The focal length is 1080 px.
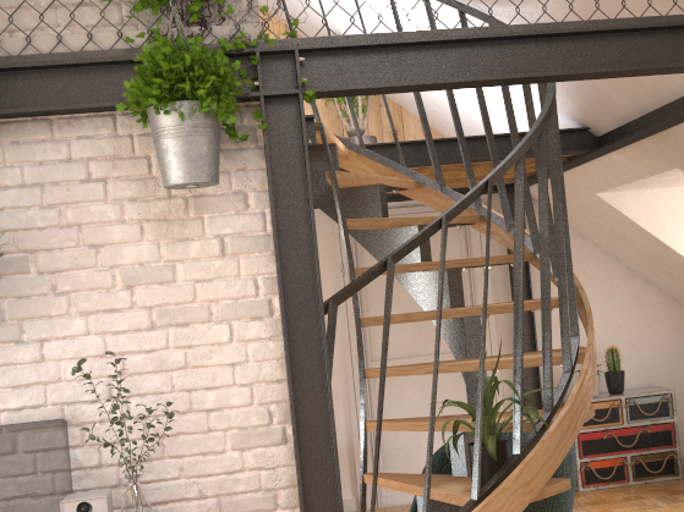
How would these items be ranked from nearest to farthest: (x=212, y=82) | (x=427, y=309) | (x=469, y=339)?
(x=212, y=82) → (x=469, y=339) → (x=427, y=309)

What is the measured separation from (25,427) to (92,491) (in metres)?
0.34

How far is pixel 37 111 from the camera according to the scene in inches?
138

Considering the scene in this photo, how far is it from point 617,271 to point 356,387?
7.51 feet

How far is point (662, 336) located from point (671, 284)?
57cm

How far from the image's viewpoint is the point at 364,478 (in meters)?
4.75

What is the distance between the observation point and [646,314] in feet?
28.1

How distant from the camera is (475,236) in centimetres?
846

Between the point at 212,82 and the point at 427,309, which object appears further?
the point at 427,309

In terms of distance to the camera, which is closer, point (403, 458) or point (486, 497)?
point (486, 497)

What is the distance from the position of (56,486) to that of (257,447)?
0.64 meters

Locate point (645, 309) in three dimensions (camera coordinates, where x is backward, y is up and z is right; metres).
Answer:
(-8.58, -0.43, 2.44)

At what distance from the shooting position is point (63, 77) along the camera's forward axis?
355 centimetres

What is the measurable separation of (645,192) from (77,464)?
4904 mm

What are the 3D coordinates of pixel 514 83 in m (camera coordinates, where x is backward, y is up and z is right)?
(-3.72, 0.59, 0.59)

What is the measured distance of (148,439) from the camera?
342 centimetres

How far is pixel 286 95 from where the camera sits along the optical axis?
3.59 meters

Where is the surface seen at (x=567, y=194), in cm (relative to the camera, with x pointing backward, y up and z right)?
(-776, 44, 163)

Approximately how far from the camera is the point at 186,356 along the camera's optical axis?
3.59 meters

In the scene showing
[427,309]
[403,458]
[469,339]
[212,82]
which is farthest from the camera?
[403,458]

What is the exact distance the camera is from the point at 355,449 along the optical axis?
8.31 metres

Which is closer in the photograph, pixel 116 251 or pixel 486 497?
pixel 116 251

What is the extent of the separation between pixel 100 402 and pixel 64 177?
74 centimetres
